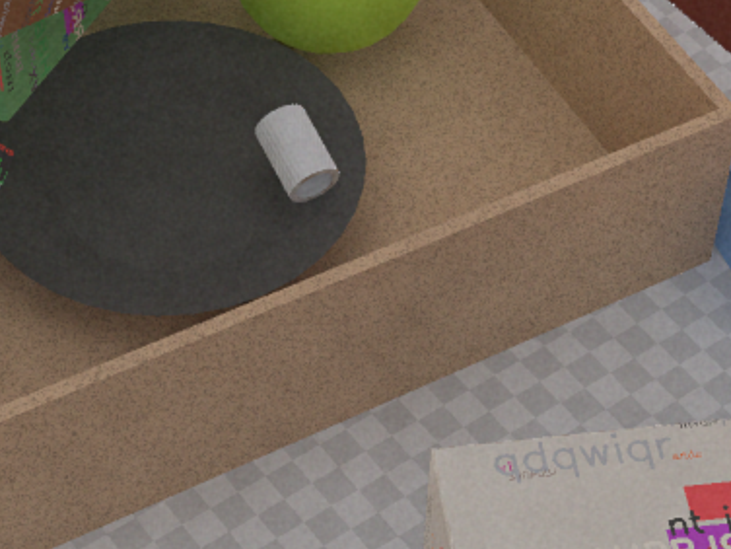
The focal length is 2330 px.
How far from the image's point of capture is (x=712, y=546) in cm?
66.1

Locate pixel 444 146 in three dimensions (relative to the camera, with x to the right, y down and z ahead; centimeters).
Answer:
(2.9, -4.6, 84.7)

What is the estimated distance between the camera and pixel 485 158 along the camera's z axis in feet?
2.768

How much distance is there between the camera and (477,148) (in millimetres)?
847

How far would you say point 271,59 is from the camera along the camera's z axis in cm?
85.1

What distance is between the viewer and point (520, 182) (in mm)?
837

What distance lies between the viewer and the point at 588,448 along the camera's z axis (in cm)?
68.1

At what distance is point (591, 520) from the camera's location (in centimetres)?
66.5

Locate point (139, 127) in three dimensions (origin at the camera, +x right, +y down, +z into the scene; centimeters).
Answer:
(-8.2, -5.3, 84.3)

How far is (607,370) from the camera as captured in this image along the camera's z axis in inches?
31.02

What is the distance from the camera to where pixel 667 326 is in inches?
31.53

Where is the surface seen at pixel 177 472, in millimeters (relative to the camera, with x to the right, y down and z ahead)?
(-60, 63, 743)
